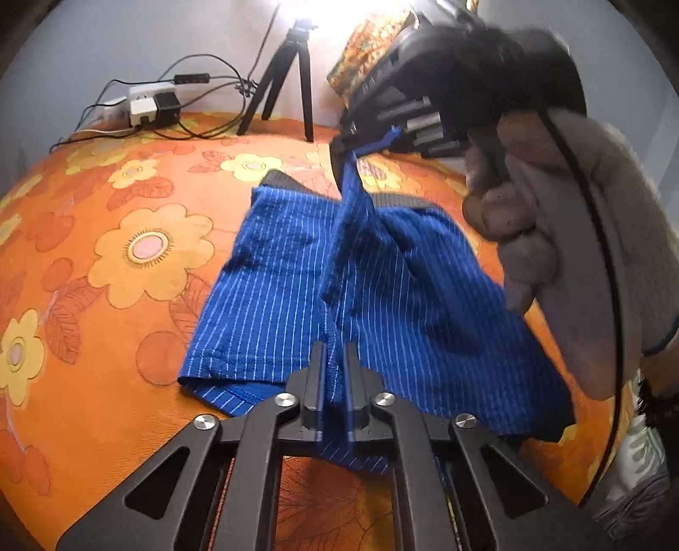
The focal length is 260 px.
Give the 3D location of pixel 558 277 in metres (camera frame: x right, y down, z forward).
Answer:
(0.086, 0.000, 0.076)

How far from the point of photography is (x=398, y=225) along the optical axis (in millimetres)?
175

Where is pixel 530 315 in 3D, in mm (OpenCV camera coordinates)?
(222, 45, 240)

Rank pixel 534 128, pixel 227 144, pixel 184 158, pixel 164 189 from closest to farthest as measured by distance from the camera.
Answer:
pixel 534 128
pixel 164 189
pixel 184 158
pixel 227 144

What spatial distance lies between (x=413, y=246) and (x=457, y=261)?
3.3 centimetres

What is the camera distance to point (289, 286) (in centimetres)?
15.8

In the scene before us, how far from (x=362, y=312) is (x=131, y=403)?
0.137m

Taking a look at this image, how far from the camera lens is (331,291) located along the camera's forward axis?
143mm

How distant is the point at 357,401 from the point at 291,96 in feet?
1.650

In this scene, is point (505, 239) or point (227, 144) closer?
point (505, 239)

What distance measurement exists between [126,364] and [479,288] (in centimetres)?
21.8

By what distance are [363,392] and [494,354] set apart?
0.343 feet

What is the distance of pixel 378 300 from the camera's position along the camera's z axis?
15.1cm

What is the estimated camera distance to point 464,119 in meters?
0.099

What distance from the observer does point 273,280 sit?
0.159 m

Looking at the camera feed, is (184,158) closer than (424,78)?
No

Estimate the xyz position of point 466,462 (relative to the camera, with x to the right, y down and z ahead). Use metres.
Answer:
(0.032, 0.047, 0.048)

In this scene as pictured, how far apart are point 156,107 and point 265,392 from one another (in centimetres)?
44.5

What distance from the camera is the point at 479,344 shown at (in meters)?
0.141

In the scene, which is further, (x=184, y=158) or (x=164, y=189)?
(x=184, y=158)

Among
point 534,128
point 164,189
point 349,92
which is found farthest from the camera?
point 349,92

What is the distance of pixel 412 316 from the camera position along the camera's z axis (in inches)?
6.01

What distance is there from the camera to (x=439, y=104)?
9.9 cm
